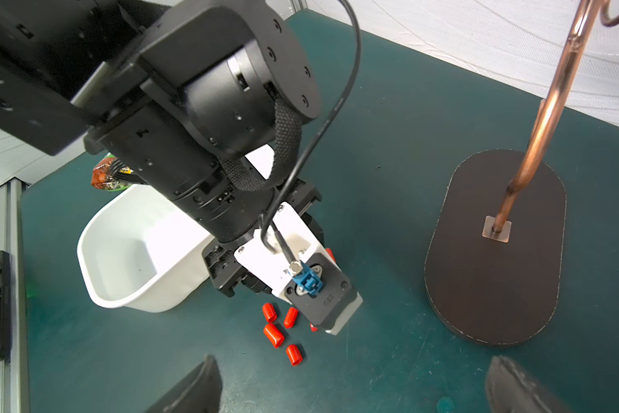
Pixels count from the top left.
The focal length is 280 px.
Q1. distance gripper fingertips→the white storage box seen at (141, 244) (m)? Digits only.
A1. 0.446

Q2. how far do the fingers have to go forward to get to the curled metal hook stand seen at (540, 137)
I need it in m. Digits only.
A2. 0.109

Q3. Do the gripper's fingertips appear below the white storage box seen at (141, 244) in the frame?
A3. yes

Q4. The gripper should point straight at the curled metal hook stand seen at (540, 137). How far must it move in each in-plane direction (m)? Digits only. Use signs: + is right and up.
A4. [0.113, 0.054]

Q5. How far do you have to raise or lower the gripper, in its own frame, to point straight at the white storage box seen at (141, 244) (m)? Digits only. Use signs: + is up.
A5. -0.129

